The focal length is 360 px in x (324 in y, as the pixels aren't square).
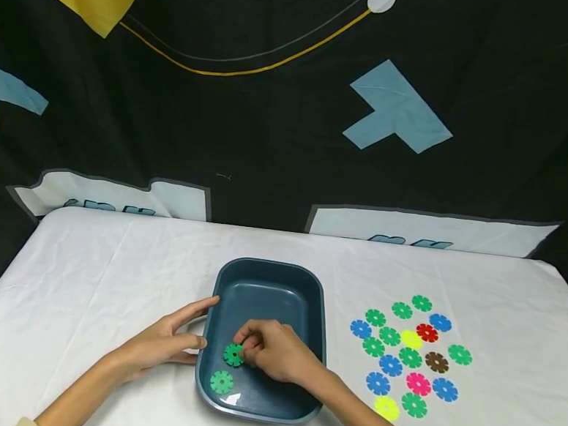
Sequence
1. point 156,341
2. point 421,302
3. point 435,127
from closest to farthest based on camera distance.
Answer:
point 156,341 < point 435,127 < point 421,302

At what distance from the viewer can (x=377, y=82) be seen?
46.2cm

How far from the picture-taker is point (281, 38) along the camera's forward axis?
39.8 centimetres

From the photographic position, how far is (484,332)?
63.7cm

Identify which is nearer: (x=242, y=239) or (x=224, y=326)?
(x=224, y=326)

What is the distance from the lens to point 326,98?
1.546 ft

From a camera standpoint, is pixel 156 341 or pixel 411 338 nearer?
pixel 156 341

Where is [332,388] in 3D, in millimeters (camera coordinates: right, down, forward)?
(52, 221, 431)

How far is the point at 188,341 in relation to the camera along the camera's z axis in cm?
44.3

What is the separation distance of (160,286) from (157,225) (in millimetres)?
152

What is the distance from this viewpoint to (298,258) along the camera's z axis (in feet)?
2.266

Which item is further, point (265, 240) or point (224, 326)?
point (265, 240)

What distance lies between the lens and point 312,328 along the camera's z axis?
56.1cm

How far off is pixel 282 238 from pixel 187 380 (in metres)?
0.327

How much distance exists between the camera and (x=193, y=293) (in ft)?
1.951

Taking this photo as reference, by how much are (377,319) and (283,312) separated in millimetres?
153

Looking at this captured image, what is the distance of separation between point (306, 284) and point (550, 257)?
0.496 metres

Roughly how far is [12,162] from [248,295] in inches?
18.04

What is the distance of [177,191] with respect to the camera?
672mm

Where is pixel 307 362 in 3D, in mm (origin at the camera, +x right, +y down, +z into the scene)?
(25, 200, 449)

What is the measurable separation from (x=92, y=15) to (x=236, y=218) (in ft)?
1.463

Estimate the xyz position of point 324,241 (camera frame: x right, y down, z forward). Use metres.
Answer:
(0.078, 0.062, 0.735)

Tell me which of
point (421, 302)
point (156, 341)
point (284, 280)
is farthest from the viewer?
point (421, 302)
